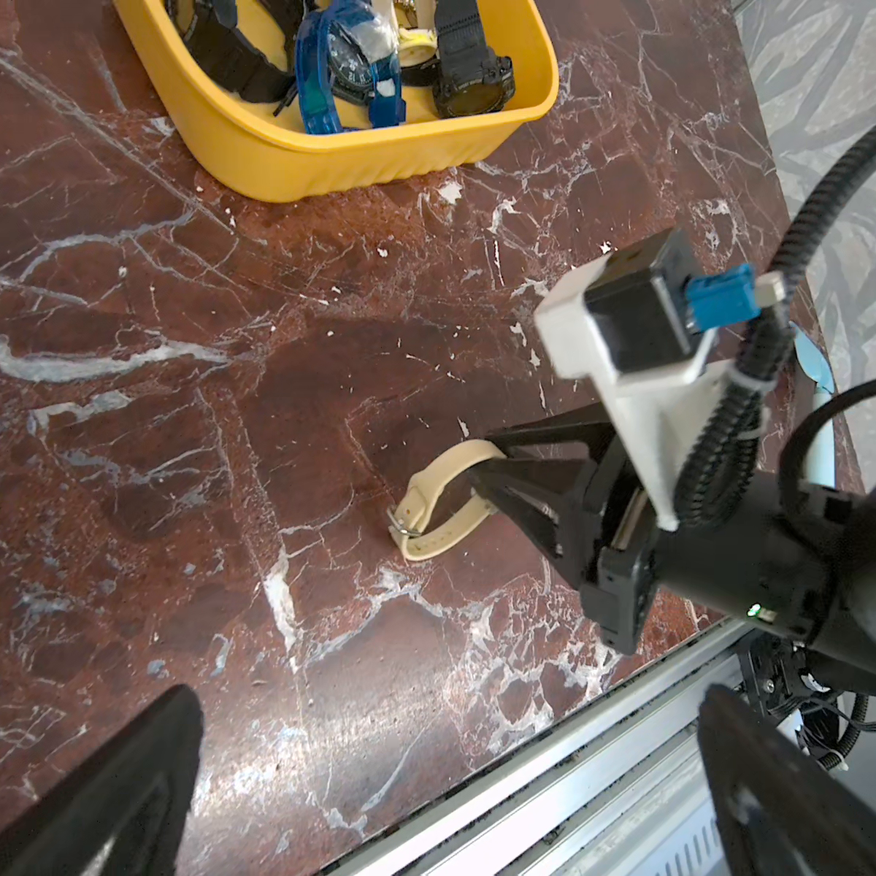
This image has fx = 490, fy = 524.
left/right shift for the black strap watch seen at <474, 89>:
right 1.3 centimeters
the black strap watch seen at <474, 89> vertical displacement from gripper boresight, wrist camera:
up 13.0 centimeters
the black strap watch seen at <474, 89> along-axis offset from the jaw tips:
30.6 centimeters
